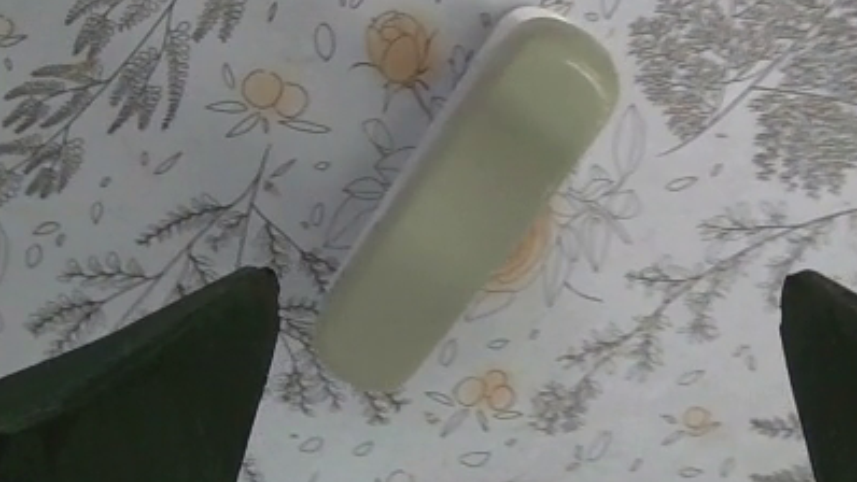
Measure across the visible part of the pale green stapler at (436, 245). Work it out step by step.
True span ≈ 10.4 cm
Edge pixels: (347, 379), (581, 28)
Span in pixels = √((581 − 347)² + (379 − 28)²) = 422 px
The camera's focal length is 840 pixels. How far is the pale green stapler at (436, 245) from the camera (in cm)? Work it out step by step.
Distance from the camera = focal length × true span / span in pixels = 840 × 10.4 / 422 = 20.7 cm
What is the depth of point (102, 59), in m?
0.220
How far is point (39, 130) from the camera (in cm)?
22.2
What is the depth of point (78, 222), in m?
0.229
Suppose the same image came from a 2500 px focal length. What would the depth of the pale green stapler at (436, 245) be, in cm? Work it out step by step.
Distance from the camera = focal length × true span / span in pixels = 2500 × 10.4 / 422 = 61.6 cm
